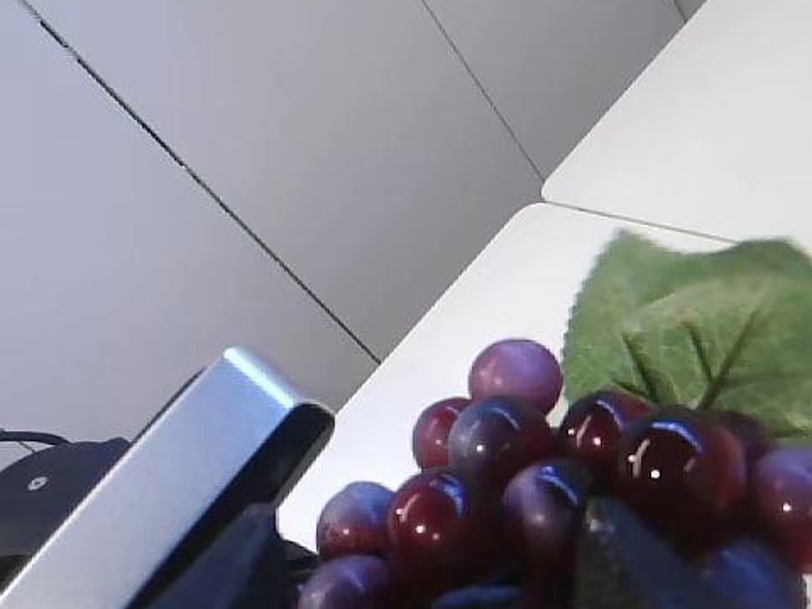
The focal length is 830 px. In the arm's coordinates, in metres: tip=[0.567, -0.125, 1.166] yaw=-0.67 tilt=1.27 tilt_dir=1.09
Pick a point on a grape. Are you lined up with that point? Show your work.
Grape: at (790, 518)
Spot straight below the gripper: (450, 548)
Offset right in the picture ≈ 0.045 m
Offset up in the picture ≈ -0.001 m
Picture right, in the arm's axes = (cos(yaw), sin(yaw)) = (cos(-0.67), sin(-0.67)) = (0.784, -0.621)
Picture up, in the arm's axes = (-sin(yaw), cos(yaw)) = (0.621, 0.784)
Move = offset right · picture right + offset up · picture up = 0.045 · (0.784, -0.621) + (-0.001) · (0.621, 0.784) = (0.035, -0.029) m
Goal = tip + move = (0.567, -0.125) + (0.035, -0.029) = (0.602, -0.154) m
Length of the move = √(0.035² + (-0.029)²) = 0.045 m
Lined up (within 0.02 m)? 0.045 ≥ 0.02, so no
